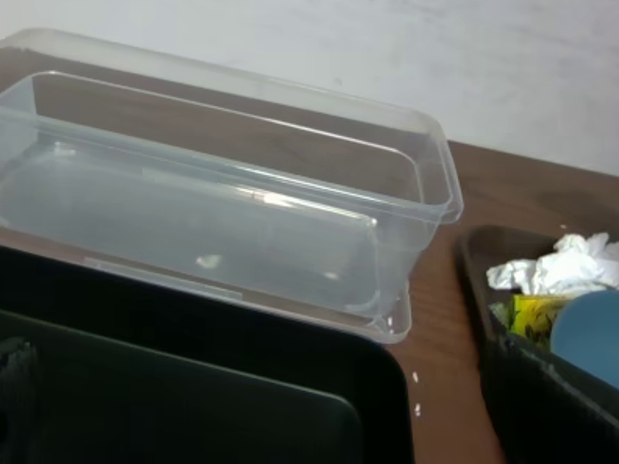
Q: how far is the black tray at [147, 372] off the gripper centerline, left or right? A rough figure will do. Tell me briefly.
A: From here, 6cm to the left.
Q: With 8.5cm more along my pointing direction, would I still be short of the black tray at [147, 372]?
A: Yes.
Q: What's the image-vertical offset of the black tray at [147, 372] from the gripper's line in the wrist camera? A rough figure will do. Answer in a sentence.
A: Go 14cm down.
